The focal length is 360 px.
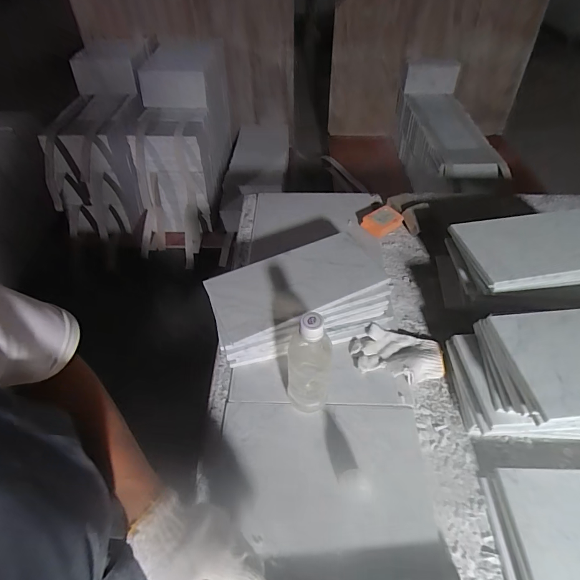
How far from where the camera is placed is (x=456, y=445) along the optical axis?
55.5cm

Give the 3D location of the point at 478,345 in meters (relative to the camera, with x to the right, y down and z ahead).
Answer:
(0.309, 0.090, 0.588)

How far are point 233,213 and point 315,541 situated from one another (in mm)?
1611

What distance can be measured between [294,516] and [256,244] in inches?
22.64

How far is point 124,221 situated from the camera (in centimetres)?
184.0

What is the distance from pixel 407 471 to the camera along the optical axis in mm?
527

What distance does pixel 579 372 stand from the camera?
46.0 cm

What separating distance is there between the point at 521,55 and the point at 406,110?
0.734 m

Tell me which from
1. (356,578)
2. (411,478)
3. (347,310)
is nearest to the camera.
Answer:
(356,578)

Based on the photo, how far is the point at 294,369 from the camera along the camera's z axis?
507 millimetres

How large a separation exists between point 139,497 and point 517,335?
504 mm

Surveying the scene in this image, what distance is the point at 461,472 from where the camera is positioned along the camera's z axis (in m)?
0.529

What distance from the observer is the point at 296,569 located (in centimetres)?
44.5

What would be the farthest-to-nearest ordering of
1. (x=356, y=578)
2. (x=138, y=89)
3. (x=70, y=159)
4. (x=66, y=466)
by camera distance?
(x=138, y=89), (x=70, y=159), (x=356, y=578), (x=66, y=466)

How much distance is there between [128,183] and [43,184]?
412mm

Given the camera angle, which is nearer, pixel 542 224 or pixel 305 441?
pixel 305 441

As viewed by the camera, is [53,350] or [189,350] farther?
[189,350]

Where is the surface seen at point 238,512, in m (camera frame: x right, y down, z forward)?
(-0.070, 0.304, 0.490)

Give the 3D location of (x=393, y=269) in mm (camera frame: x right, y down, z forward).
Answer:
(233, -46, 810)

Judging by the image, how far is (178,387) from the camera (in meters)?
2.014

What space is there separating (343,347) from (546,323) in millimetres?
310

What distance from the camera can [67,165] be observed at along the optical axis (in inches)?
67.51
